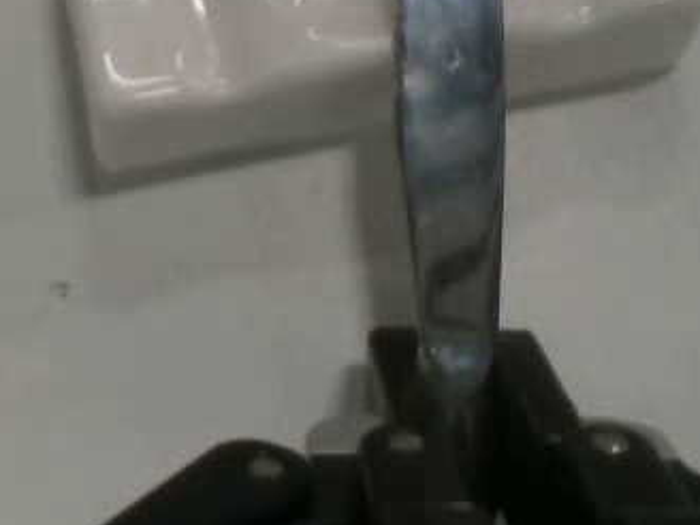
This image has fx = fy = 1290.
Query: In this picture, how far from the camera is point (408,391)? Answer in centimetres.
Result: I'd estimate 16.5 cm.
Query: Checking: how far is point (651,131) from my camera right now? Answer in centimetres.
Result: Looks like 24.0 cm.
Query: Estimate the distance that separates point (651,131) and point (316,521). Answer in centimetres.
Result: Just about 12.9 cm.
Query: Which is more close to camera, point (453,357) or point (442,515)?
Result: Should be point (442,515).
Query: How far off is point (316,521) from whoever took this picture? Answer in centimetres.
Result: Maybe 13.6 cm.
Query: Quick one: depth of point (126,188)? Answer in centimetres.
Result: That's 22.6 cm.
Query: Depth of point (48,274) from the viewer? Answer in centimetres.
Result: Maybe 22.0 cm.
